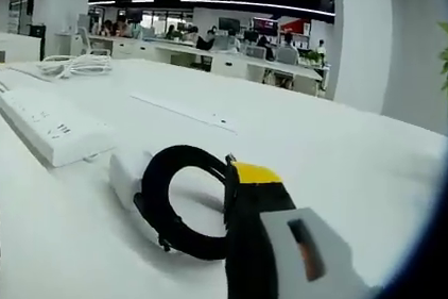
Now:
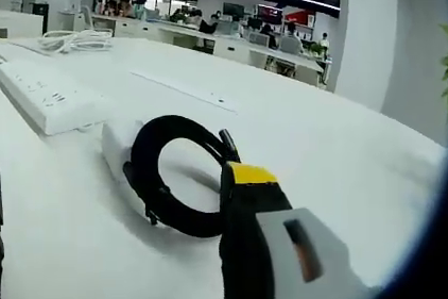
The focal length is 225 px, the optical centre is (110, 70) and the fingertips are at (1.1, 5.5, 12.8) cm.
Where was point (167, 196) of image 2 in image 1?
[180, 225]
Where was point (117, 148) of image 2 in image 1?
[127, 180]
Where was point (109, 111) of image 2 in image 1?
[114, 139]
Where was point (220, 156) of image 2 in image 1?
[224, 177]
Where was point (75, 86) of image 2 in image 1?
[79, 115]
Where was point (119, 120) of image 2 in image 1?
[124, 148]
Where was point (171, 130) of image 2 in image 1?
[180, 159]
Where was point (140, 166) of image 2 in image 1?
[151, 196]
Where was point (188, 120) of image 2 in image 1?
[196, 149]
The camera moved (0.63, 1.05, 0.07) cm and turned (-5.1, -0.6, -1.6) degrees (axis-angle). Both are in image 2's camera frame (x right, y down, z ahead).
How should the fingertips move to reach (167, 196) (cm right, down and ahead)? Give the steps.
Same point in image 1: (180, 225)
Lens distortion: too large to triangulate
Depth ≈ 11.2 cm
Right of the camera ≈ 3.3 cm
Down from the camera ≈ 7.2 cm
Offset = (right, down, depth) - fingertips = (3.3, 7.2, 11.2) - (1.1, 5.5, 12.8) = (2.2, 1.7, -1.6) cm
Between the fingers? maybe
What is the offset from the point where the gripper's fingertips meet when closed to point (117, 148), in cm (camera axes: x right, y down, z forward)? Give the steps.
Same point in image 1: (127, 180)
Lens distortion: too large to triangulate
Depth ≈ 15.9 cm
Right of the camera ≈ 0.5 cm
Down from the camera ≈ 5.7 cm
Offset = (right, down, depth) - fingertips = (0.5, 5.7, 15.9) - (1.1, 5.5, 12.8) = (-0.6, 0.2, 3.1) cm
Between the fingers? no
